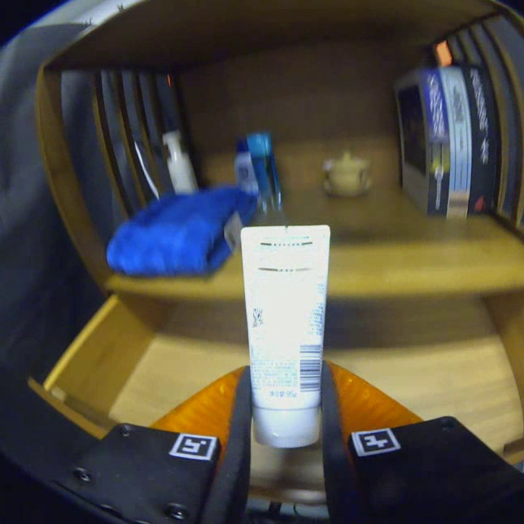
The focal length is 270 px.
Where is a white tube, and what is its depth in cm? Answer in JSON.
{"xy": [286, 315], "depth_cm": 11.4}
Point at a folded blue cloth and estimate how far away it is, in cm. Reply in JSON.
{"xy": [176, 232], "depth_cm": 30.8}
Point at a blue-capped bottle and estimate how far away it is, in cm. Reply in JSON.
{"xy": [259, 170], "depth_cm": 44.8}
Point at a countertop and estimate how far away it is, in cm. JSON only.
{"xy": [408, 265], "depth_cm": 28.2}
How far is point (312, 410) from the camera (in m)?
0.112
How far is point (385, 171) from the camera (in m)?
0.501
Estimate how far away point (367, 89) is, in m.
0.399
